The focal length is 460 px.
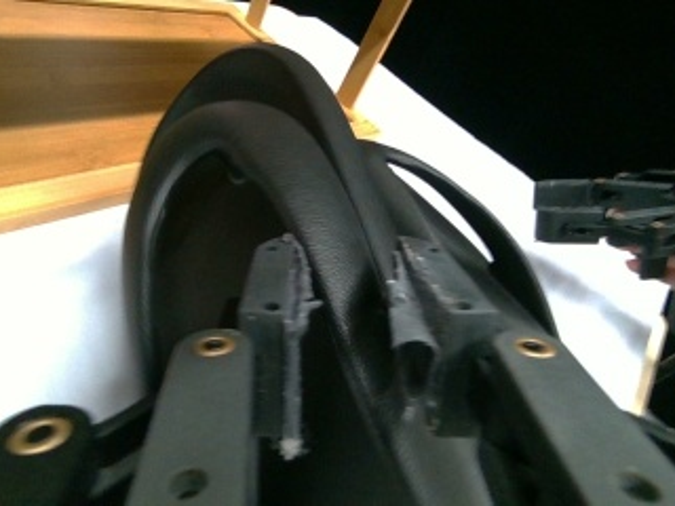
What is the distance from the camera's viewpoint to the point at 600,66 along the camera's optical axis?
78.4 centimetres

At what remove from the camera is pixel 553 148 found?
0.86 metres

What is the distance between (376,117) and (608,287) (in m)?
0.26

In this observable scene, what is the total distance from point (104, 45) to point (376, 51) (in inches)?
8.31

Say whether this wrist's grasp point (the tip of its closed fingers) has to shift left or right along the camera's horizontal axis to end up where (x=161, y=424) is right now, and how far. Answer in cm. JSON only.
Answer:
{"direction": "left", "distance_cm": 2.4}

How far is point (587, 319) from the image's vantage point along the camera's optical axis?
14.43 inches

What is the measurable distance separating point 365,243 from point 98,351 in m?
0.14

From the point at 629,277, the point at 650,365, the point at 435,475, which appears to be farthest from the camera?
the point at 629,277

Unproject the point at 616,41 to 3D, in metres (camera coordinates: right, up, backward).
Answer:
(0.449, 0.342, -0.762)

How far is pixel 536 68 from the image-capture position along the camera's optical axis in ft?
2.76

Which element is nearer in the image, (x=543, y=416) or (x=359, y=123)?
(x=543, y=416)

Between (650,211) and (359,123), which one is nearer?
(650,211)

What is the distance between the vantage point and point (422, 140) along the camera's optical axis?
0.47 m

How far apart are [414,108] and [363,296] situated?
17.98 inches

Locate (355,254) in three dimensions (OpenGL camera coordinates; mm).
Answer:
(4, 0, -101)

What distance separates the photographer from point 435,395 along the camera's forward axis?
3.17 inches

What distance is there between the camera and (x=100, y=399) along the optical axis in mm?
170

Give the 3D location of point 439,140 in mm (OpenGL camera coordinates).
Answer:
(105, 117, -483)

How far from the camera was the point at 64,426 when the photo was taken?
58mm

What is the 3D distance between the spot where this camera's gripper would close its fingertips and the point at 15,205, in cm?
17.5

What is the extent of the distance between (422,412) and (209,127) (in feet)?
0.32

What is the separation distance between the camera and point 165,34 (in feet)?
1.23

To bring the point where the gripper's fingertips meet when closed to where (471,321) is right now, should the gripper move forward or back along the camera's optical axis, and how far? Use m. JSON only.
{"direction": "back", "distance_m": 0.037}

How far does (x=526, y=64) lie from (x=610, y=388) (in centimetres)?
70.6

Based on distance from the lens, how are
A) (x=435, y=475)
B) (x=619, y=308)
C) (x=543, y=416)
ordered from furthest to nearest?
(x=619, y=308)
(x=435, y=475)
(x=543, y=416)

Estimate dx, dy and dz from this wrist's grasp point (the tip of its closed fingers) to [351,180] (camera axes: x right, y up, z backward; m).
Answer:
(0.001, 0.026, -0.004)

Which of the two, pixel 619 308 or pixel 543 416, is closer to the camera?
pixel 543 416
